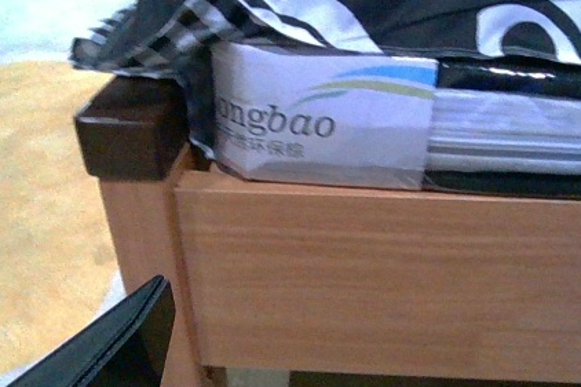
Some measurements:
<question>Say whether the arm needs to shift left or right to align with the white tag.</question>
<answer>Going by the photo, left.</answer>
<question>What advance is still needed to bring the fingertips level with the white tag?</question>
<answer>About 0.21 m.</answer>
